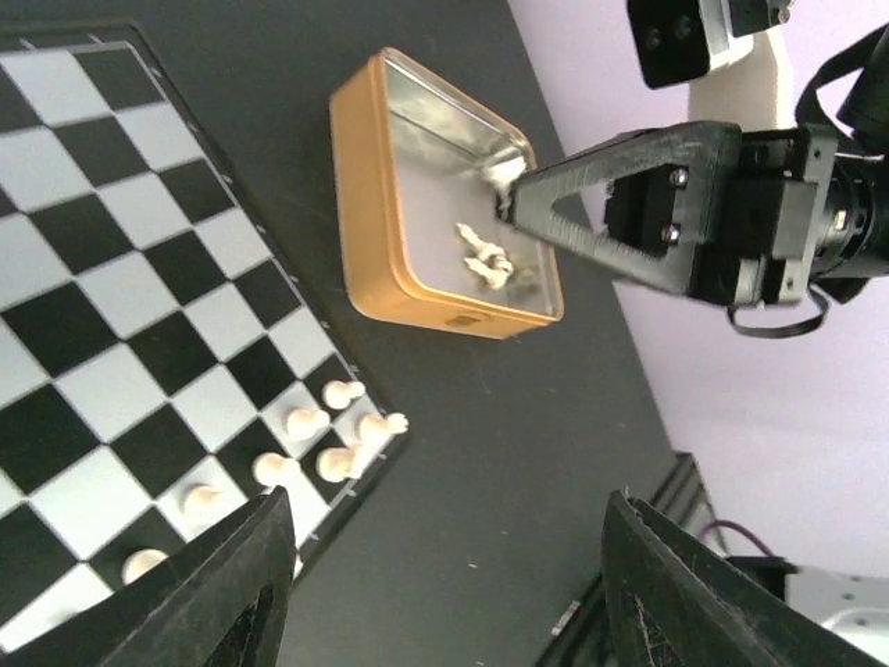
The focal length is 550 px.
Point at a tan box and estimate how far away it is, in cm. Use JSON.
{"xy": [414, 142], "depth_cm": 45.7}
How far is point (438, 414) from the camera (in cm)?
39.3
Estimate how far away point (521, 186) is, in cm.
19.8
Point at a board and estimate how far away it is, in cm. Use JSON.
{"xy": [164, 341], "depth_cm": 25.0}
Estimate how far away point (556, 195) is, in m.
0.20
